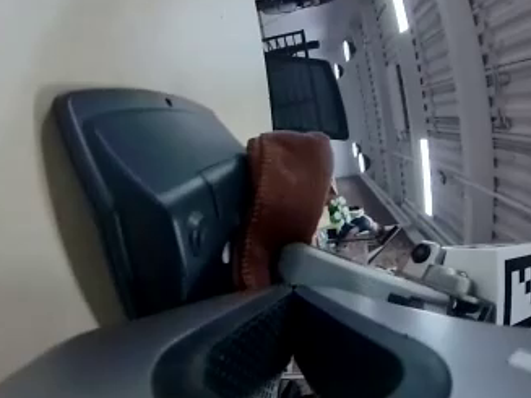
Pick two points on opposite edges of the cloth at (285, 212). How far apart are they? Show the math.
True size ≈ 4.1 cm
Opposite edges: (249, 207), (320, 217)
Size in pixels = √((320 − 249)² + (217 − 207)²) = 72 px
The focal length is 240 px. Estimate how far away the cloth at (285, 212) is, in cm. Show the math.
Distance = focal length × true size ÷ size in pixels = 240 × 4.1 ÷ 72 = 13.7 cm
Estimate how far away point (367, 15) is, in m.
4.016
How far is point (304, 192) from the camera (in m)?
0.138
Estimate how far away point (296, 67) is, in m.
1.109
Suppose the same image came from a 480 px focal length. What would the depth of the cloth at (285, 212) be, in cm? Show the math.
Distance = focal length × true size ÷ size in pixels = 480 × 4.1 ÷ 72 = 27.3 cm
